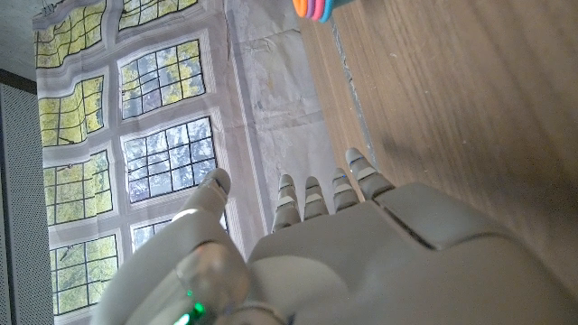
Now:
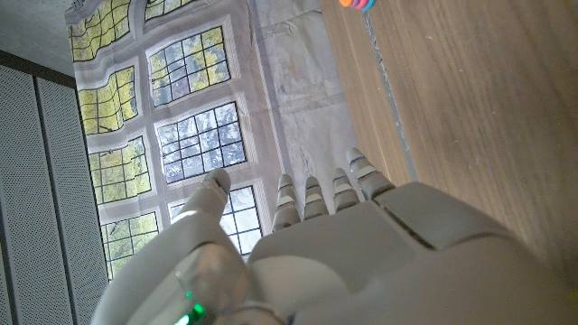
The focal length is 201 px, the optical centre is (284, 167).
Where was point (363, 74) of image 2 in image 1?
[336, 93]
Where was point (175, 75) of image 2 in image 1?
[147, 87]
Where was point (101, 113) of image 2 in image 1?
[63, 123]
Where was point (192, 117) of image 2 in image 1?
[163, 132]
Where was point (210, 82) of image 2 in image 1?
[184, 95]
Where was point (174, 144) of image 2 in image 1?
[141, 160]
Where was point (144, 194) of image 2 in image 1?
[105, 214]
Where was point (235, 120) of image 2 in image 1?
[208, 136]
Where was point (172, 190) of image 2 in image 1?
[136, 210]
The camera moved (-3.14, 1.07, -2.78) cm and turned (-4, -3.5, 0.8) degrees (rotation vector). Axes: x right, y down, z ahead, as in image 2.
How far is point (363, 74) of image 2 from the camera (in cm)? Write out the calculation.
Match in image 1: (336, 93)
Lens distortion: small, but non-square pixels can throw off triangulation
Estimated depth ≈ 34.3 cm
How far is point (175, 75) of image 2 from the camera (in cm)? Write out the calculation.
Match in image 1: (147, 87)
Lens distortion: small, but non-square pixels can throw off triangulation
Estimated depth ≈ 62.9 cm
